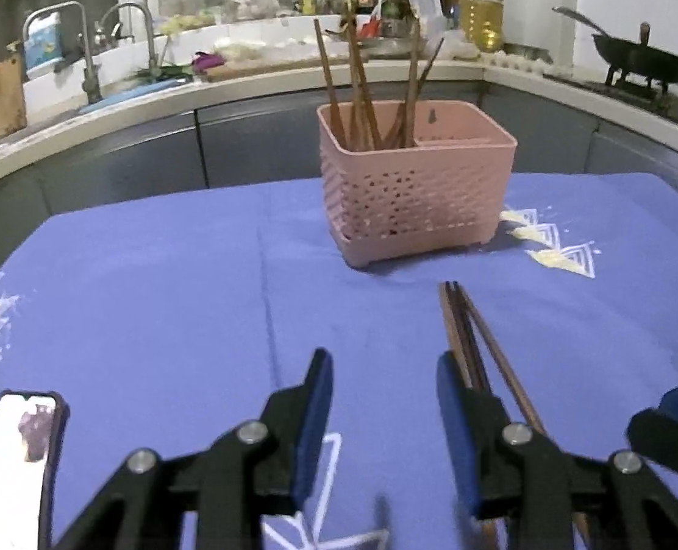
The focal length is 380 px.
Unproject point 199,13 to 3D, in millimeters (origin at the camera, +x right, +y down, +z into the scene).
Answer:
(-527, -916, 1031)

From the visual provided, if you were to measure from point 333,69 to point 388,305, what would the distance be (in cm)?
66.0

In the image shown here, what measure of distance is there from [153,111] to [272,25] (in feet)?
2.207

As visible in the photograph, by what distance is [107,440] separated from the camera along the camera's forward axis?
193 mm

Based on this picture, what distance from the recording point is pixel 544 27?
38.96 inches

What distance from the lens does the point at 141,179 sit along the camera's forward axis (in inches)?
27.43

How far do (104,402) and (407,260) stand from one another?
27.0cm

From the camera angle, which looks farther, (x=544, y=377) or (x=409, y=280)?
(x=409, y=280)

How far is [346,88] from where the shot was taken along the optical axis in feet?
2.551

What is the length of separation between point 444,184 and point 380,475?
0.735 ft

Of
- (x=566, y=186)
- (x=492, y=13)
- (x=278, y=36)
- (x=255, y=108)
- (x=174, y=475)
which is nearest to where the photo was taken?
(x=174, y=475)

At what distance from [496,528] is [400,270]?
217mm

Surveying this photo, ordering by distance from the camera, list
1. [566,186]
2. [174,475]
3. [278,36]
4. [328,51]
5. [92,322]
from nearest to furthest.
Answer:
[174,475] → [92,322] → [566,186] → [328,51] → [278,36]

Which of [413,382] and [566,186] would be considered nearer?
[413,382]

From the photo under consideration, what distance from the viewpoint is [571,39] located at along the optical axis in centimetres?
97.3

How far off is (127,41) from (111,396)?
1.274 metres

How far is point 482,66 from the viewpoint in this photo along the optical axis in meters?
0.865

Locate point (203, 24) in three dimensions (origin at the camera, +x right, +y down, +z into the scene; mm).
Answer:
(-480, -833, 1000)

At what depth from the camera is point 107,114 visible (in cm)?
59.9

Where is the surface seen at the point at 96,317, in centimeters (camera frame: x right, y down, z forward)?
(-21.6, 3.6, 28.2)

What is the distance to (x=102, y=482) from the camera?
0.556ft

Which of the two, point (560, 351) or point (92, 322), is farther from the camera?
point (92, 322)

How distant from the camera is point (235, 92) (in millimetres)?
684
